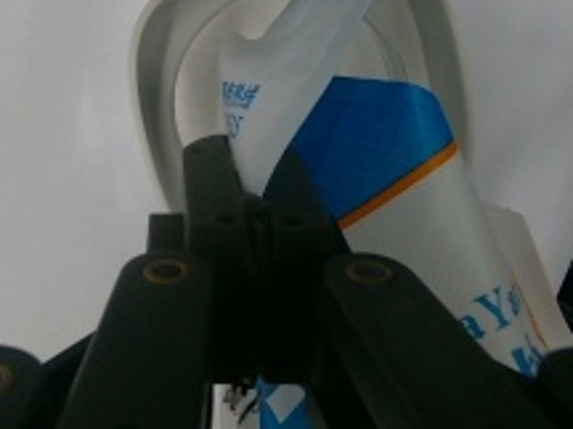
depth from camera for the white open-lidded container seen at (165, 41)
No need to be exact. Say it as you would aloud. One hundred twenty millimetres.
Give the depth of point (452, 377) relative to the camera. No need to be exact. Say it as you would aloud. Sixty-four millimetres.
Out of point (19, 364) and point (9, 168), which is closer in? Point (19, 364).
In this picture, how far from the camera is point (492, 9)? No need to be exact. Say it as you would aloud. Two hundred thirty-nine millimetres.
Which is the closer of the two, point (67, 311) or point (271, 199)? Point (271, 199).
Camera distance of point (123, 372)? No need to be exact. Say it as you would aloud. Sixty millimetres.
